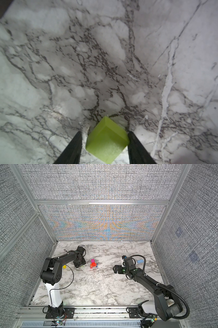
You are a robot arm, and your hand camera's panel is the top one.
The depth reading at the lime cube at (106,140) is 8 cm.
